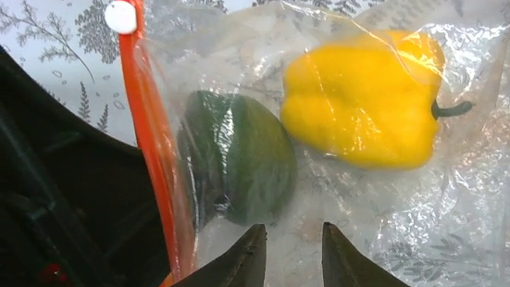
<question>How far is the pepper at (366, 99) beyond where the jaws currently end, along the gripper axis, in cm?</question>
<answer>That'd be 7.3 cm.</answer>
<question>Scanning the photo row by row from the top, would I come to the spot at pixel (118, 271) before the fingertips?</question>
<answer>No.</answer>
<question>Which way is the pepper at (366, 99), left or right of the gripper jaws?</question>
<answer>For the pepper at (366, 99), it's right.</answer>
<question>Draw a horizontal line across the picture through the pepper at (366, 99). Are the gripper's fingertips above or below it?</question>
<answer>In the picture, the gripper's fingertips are below the pepper at (366, 99).</answer>
